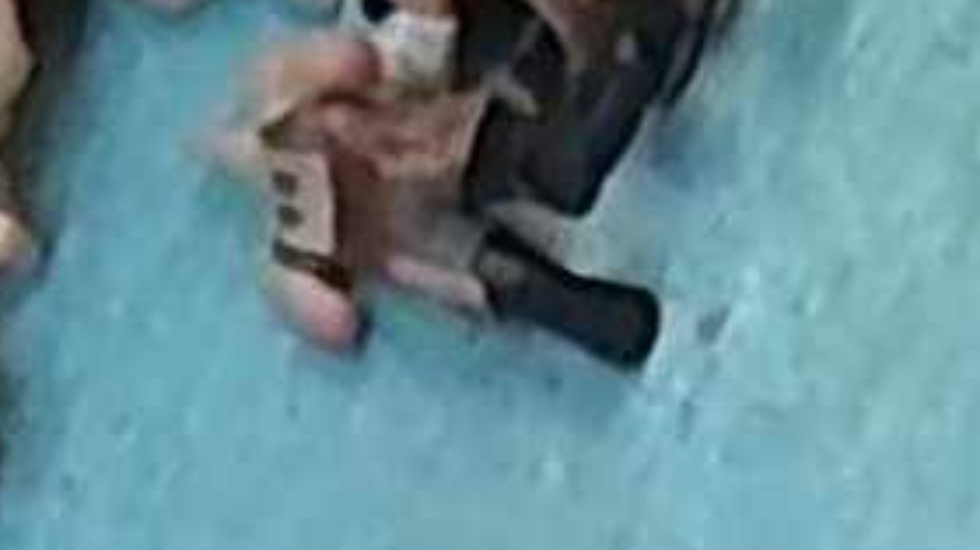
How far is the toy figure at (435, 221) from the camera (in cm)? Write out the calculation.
Endpoints: (215, 136), (660, 332)
True size ≈ 5.9 cm
Size in pixels = √((660 − 215)² + (332 − 136)²) = 486 px
Focal length ≈ 2790 px
Depth = focal length × true size / size in pixels = 2790 × 5.9 / 486 = 33.9 cm
